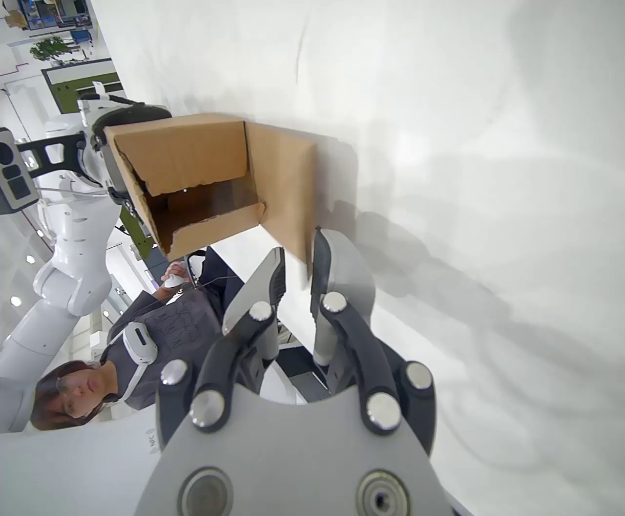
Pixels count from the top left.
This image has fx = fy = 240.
> What's the depth of the spot at x=140, y=118 in this frame? Answer in a sentence.
The depth is 172 millimetres.
> How far into the scene is the spot at x=291, y=66, counting from the camera? Answer in a sentence.
It's 104 millimetres away.
> Depth to the spot at x=222, y=194, please. Tell me briefly.
198 millimetres.
> How far into the scene is the spot at x=287, y=151, counting from the camera? Tell me briefly.
Depth: 126 millimetres.
